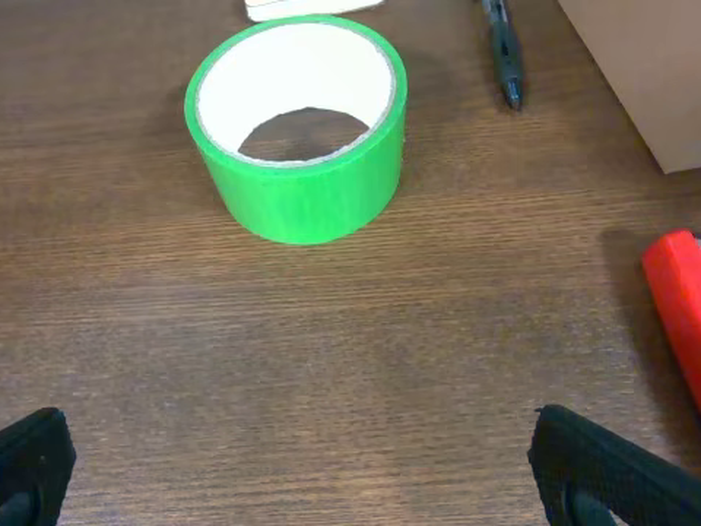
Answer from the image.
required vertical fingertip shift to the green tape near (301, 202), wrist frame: 0.5 inches up
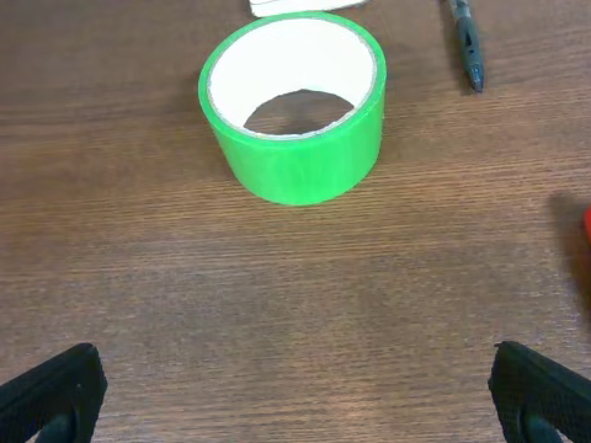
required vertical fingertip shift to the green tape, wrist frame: 0.5 inches up
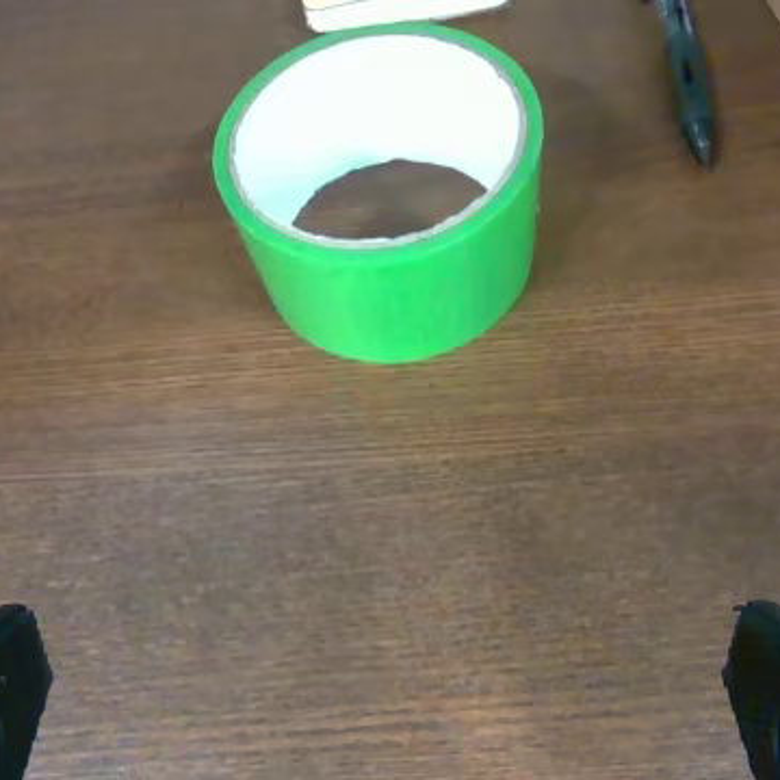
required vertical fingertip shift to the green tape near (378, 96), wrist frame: 2.3 inches up
